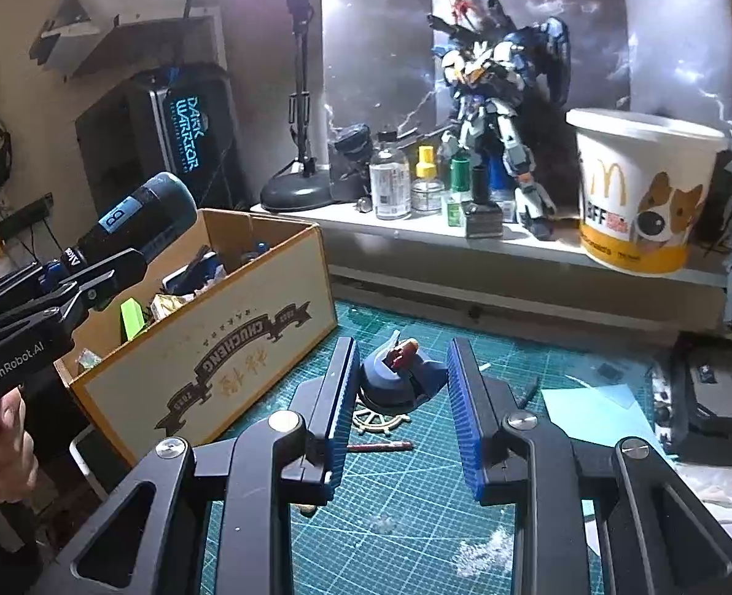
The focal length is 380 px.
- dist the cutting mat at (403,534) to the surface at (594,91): 0.542 metres.
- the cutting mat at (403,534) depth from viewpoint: 0.275 metres.
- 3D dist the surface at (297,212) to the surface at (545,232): 0.345 metres.
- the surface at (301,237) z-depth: 0.438 metres.
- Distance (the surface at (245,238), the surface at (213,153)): 0.193 metres.
